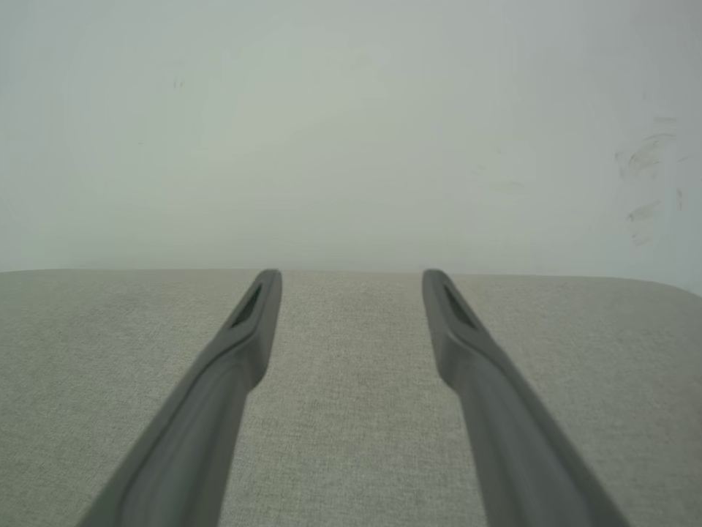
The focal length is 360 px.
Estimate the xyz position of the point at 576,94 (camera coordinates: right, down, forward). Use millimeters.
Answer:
(326, -245, 510)

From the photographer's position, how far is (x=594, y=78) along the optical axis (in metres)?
0.498

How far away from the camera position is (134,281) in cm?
49.1

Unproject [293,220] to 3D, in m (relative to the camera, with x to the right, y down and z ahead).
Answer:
(-0.106, -0.080, 0.663)

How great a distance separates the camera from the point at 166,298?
432 mm

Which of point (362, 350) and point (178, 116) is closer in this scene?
point (362, 350)

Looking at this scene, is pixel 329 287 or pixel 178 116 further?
pixel 178 116

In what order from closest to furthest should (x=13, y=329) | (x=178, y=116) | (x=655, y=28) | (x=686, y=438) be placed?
(x=686, y=438) → (x=13, y=329) → (x=655, y=28) → (x=178, y=116)

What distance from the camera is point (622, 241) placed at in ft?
1.950

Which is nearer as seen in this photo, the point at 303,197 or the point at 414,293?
the point at 414,293

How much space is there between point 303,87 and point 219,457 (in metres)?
0.584

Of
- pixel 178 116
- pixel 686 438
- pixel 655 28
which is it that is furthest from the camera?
pixel 178 116

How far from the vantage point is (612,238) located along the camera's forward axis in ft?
1.948

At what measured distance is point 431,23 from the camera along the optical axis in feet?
1.632

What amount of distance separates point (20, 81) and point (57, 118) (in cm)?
8.7

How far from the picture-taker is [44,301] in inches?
17.43

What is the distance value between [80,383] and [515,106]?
628 millimetres

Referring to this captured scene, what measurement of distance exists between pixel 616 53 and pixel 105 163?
2.826 ft

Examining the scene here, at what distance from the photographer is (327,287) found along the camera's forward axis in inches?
17.32

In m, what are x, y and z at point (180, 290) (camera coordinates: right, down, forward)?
(-0.216, 0.034, 0.451)

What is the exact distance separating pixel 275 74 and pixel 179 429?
597 millimetres

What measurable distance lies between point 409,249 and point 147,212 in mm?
518

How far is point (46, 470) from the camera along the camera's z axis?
232 mm
